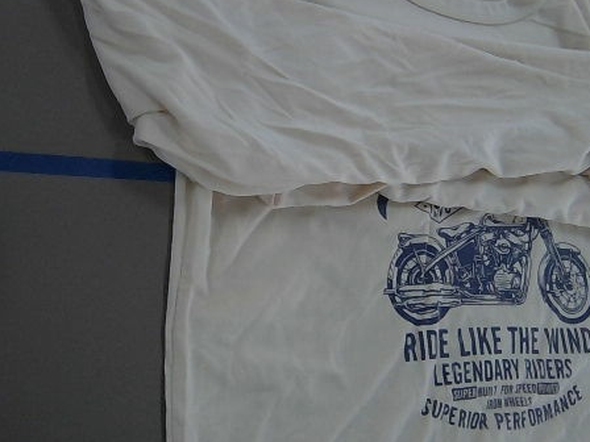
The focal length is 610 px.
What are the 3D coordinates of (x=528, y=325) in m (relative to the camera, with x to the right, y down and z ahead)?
(0.152, 0.068, 0.414)

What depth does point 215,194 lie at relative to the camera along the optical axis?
33.0 cm

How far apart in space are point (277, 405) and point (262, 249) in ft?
0.272

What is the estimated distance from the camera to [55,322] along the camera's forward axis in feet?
0.923

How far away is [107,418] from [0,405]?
0.157 feet

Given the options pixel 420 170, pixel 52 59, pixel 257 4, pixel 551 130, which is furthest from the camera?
pixel 551 130

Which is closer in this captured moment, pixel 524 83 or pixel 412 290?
pixel 412 290

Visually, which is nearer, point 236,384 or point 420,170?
point 236,384

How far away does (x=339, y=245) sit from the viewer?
0.359 m

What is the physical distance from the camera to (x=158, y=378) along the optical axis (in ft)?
0.986

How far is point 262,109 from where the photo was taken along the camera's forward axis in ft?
1.144

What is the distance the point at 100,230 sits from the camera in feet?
0.979

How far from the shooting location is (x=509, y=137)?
423 mm

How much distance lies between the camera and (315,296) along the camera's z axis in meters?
0.346

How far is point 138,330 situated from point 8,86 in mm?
136

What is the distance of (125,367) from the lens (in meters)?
0.293

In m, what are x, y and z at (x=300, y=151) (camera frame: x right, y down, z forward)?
(0.003, -0.039, 0.347)

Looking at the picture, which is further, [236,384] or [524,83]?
[524,83]

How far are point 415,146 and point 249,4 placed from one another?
0.133m

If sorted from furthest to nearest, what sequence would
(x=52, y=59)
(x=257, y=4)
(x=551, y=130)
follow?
(x=551, y=130) > (x=257, y=4) > (x=52, y=59)

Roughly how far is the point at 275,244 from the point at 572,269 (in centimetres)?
22.8

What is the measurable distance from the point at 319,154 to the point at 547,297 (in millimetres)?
193

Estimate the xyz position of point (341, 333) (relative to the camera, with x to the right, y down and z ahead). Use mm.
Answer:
(26, 63, 349)
